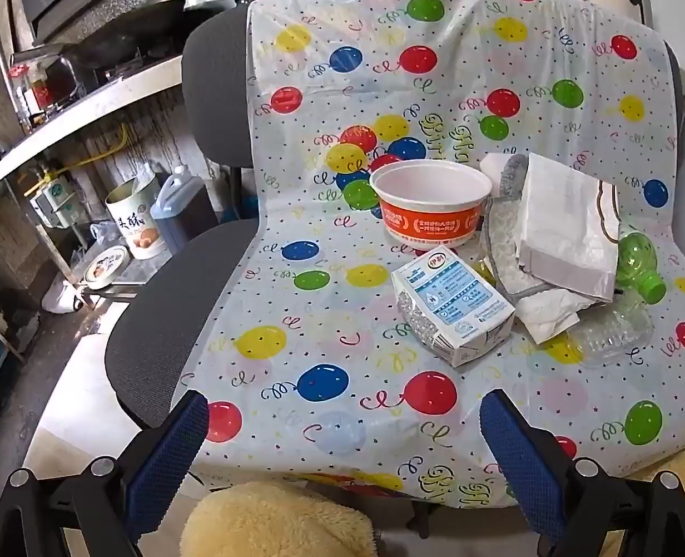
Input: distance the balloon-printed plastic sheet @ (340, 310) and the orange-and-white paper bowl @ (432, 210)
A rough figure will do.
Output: around 142 mm
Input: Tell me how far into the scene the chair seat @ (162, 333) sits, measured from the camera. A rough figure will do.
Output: around 365 mm
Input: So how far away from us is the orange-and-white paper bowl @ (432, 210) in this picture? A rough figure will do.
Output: around 342 mm
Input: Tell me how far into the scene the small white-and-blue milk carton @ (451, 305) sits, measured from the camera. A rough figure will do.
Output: around 293 mm
